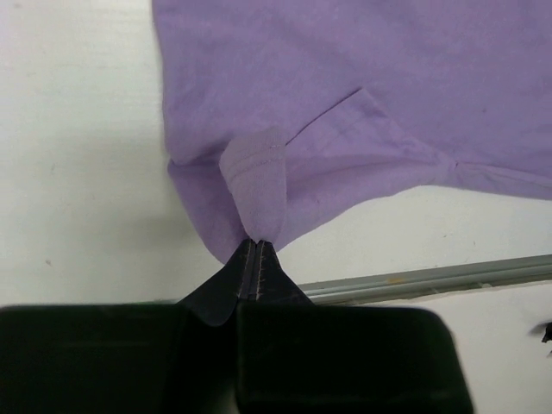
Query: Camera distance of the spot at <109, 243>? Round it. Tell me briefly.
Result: About 25 centimetres from the camera.
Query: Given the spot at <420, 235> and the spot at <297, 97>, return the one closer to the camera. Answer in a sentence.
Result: The spot at <297, 97> is closer.
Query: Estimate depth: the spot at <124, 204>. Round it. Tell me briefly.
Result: Maybe 23 centimetres.
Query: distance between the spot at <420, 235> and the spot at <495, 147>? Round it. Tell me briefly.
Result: Around 9 centimetres.
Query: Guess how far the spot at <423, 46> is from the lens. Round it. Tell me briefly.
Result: Roughly 23 centimetres from the viewpoint.
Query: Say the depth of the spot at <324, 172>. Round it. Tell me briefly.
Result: Depth: 25 centimetres.
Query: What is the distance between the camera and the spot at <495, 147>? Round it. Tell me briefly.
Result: 28 centimetres, roughly.
